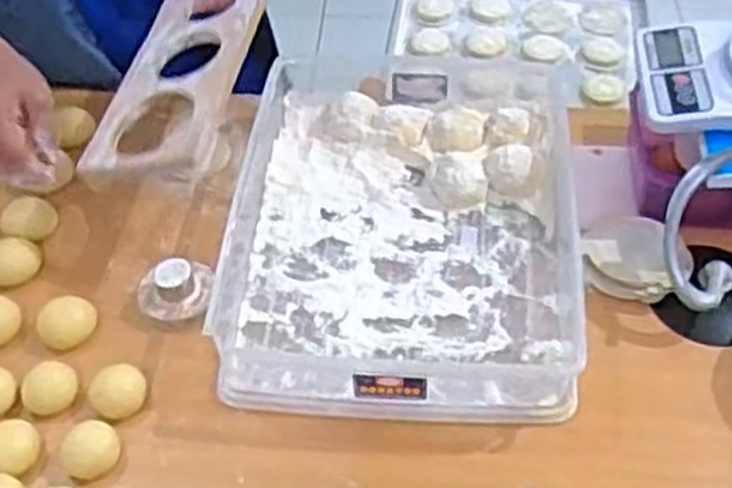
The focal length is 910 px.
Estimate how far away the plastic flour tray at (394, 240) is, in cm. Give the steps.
Endpoints: (207, 307), (585, 307)
True span ~ 33.3 cm
Span in pixels = 585 - 207 = 378 px
Distance = focal length * true span / span in pixels = 910 * 33.3 / 378 = 80.2 cm
